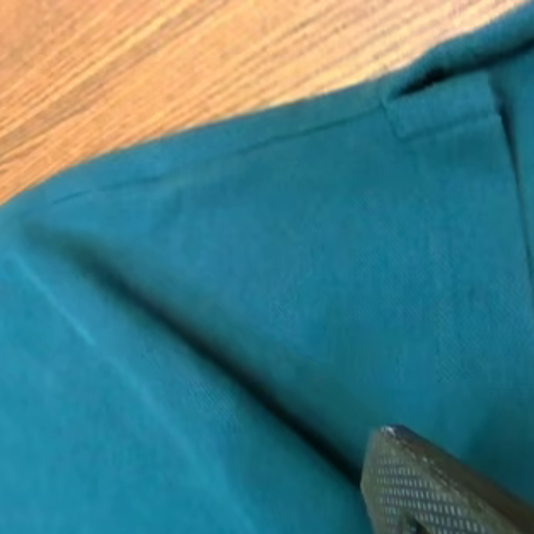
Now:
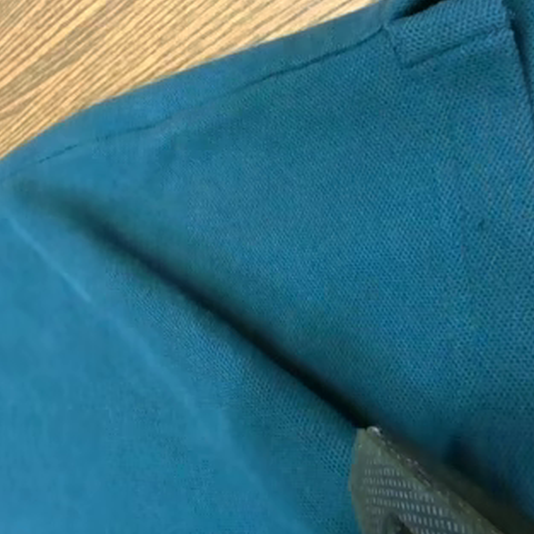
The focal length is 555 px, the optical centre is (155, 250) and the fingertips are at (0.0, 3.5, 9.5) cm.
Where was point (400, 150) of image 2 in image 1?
[396, 218]
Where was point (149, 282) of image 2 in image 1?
[152, 329]
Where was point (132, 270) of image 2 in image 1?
[136, 317]
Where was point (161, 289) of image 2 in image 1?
[164, 336]
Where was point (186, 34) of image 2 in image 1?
[195, 93]
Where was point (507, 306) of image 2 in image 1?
[496, 371]
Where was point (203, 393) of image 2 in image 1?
[202, 441]
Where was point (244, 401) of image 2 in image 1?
[242, 451]
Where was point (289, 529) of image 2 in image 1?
out of view
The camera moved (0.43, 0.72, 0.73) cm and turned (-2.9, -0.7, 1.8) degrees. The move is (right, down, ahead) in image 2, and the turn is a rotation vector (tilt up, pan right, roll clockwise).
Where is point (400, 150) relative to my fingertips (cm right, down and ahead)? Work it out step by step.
In image 1: (396, 218)
Lens distortion: small
Corrected for the turn = (396, 218) rotated by (2.9, 0.7, -1.8) degrees = (404, 182)
Parallax in y = 182 - 150 = 32 px
Pixels from centre = 182 - 250 = -68 px
Depth = (focal length * move down - pixels from centre * move ahead) / parallax = (555 * 0.72 - (-68) * 0.73) / 32 = (399.6 - (-49.64)) / 32 = 449.24 / 32 = 14.0 cm
Right of the camera = (x - centre x) * depth / focal length = (400 - 155) * 14.0 / 555 = 6.2 cm
Down from the camera = (y - centre y) * depth / focal length = (150 - 250) * 14.0 / 555 = -2.5 cm
Offset = (right, down, depth) - fingertips = (6.2, -2.5, 14.0) - (0.0, 3.5, 9.5) = (6.2, -6.0, 4.5) cm
Between the fingers? no
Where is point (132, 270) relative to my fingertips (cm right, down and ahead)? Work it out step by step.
In image 1: (136, 317)
Lens distortion: small
Corrected for the turn = (136, 317) rotated by (2.9, 0.7, -1.8) degrees = (145, 289)
Parallax in y = 289 - 270 = 19 px
Pixels from centre = 289 - 250 = 39 px
Depth = (focal length * move down - pixels from centre * move ahead) / parallax = (555 * 0.72 - 39 * 0.73) / 19 = (399.6 - 28.47) / 19 = 371.13 / 19 = 19.5 cm
Right of the camera = (x - centre x) * depth / focal length = (132 - 155) * 19.5 / 555 = -0.8 cm
Down from the camera = (y - centre y) * depth / focal length = (270 - 250) * 19.5 / 555 = 0.7 cm
Offset = (right, down, depth) - fingertips = (-0.8, 0.7, 19.5) - (0.0, 3.5, 9.5) = (-0.8, -2.8, 10.0) cm
Between the fingers? no
